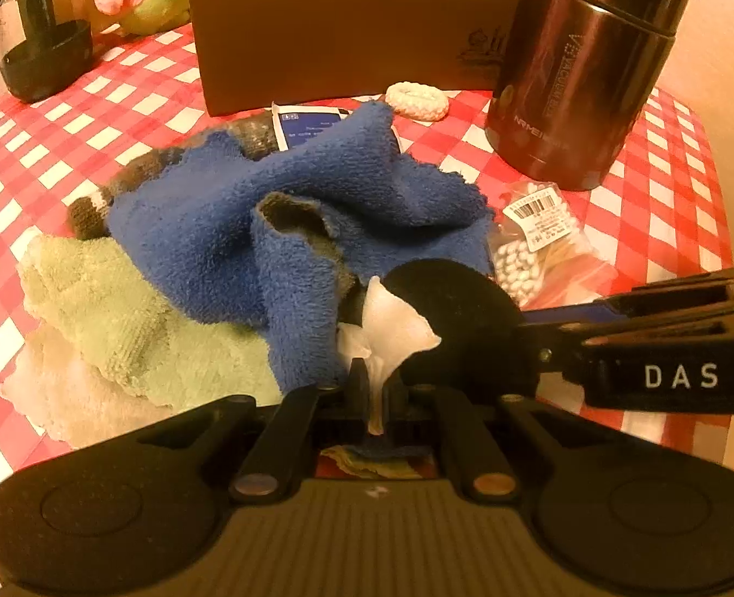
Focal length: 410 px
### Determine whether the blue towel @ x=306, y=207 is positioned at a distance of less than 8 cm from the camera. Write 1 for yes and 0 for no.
0

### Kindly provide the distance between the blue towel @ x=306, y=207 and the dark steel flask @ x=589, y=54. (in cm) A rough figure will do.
Close to 19 cm.

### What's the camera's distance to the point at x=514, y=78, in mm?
Close to 236 mm.

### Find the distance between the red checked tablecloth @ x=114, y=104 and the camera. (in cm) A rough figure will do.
About 30 cm from the camera.

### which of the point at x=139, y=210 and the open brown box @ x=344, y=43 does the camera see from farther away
The open brown box @ x=344, y=43 lies farther out.

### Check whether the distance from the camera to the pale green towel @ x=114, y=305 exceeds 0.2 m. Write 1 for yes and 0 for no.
0

